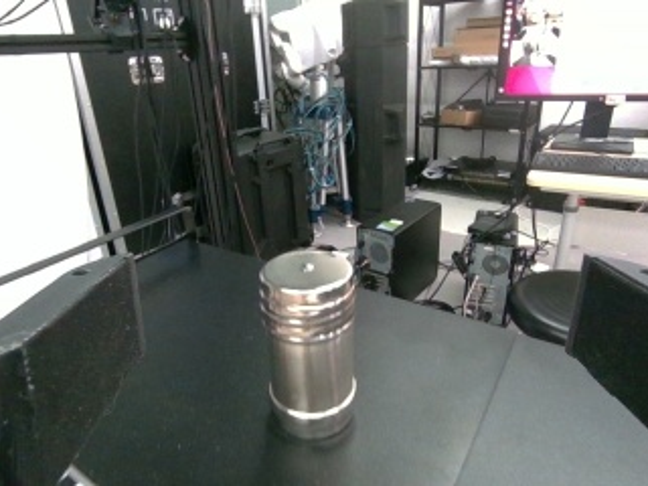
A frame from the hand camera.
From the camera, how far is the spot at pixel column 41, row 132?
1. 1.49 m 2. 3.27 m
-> 1. 1.49 m
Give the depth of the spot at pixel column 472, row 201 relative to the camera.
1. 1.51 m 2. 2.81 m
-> 2. 2.81 m
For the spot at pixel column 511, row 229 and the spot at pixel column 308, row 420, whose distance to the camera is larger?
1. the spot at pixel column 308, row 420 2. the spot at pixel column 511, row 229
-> 2. the spot at pixel column 511, row 229
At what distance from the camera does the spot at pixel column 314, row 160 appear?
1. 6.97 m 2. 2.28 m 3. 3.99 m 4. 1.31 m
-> 2. 2.28 m
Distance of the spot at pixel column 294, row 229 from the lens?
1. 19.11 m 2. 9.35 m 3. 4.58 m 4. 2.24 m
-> 4. 2.24 m
